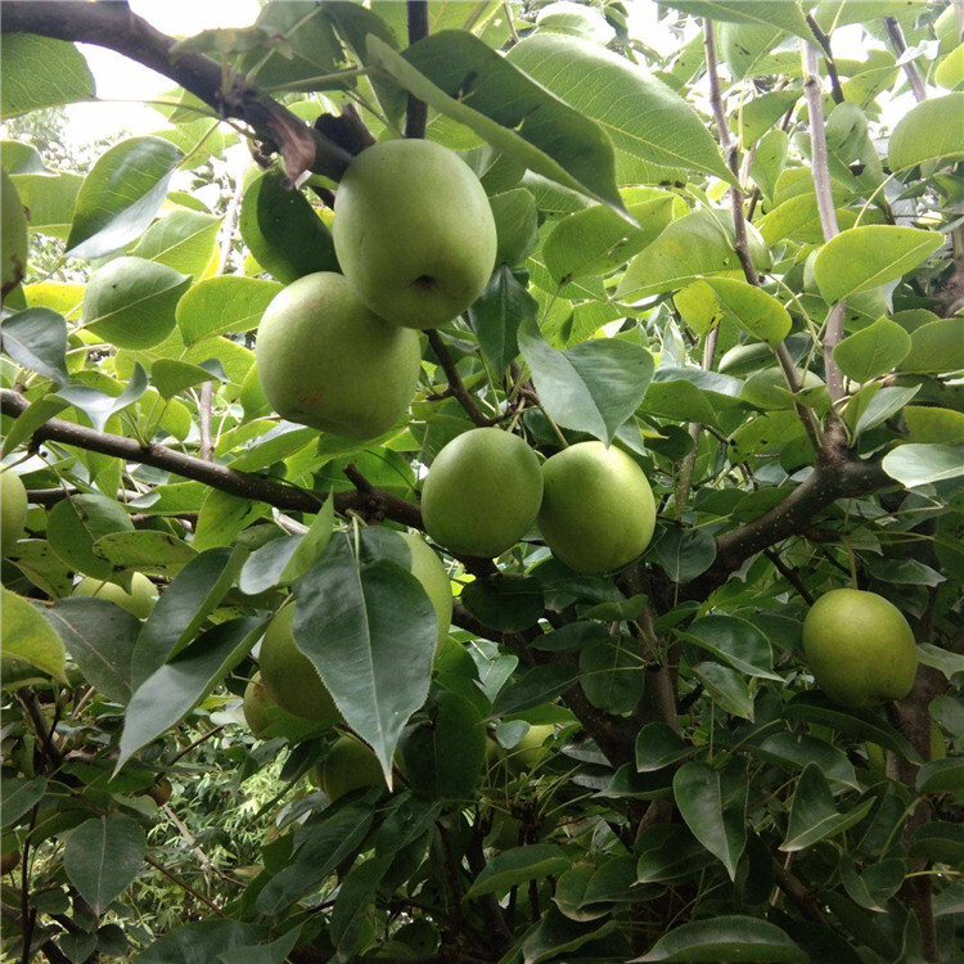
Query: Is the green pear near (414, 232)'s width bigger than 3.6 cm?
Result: yes
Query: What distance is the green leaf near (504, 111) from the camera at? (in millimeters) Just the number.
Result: 525
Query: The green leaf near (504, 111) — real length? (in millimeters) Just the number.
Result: 121
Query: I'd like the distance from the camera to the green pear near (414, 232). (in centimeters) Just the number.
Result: 54.6
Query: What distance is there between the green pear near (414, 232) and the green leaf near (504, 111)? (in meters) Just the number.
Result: 0.062
